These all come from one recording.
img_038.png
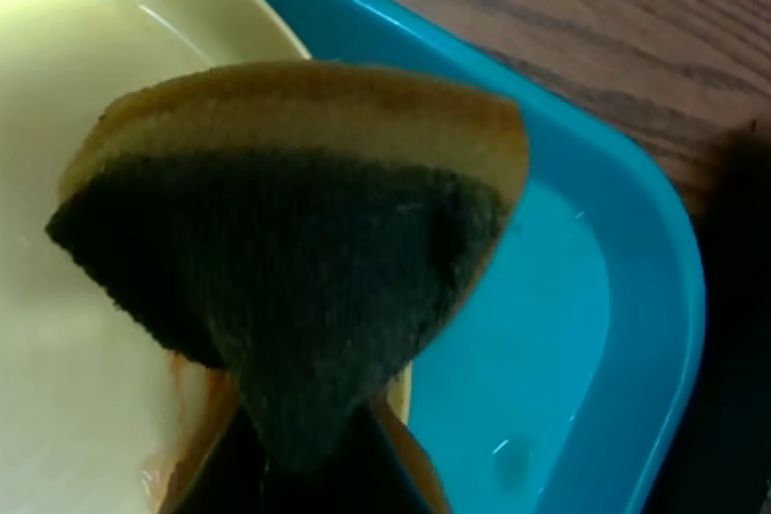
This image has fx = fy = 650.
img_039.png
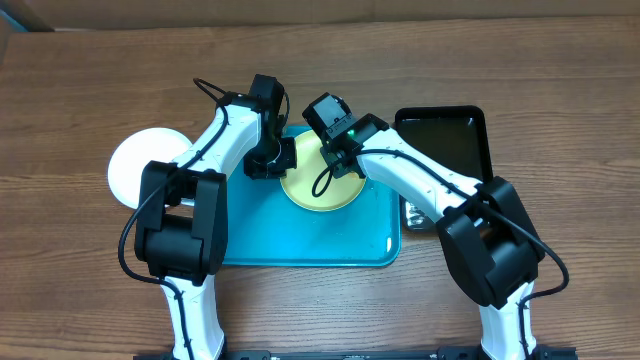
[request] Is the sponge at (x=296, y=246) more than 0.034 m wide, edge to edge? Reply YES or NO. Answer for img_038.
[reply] YES
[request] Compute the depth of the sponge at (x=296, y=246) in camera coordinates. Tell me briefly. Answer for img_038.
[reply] Estimated at 0.069 m.
